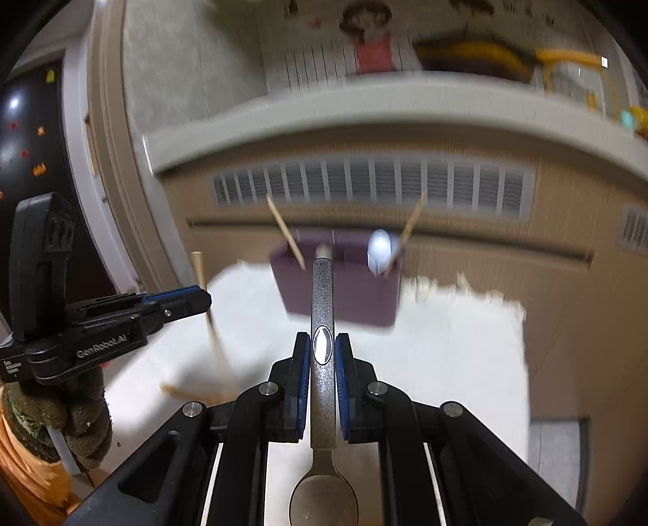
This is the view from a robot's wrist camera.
Locate a metal spoon and estimate the distance from the camera (meters). Not visible? Then just say 'N/A'. 323,324, 0.116 metres
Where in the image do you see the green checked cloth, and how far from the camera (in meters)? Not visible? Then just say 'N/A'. N/A
what depth is pixel 267,220 at 0.472 metres.
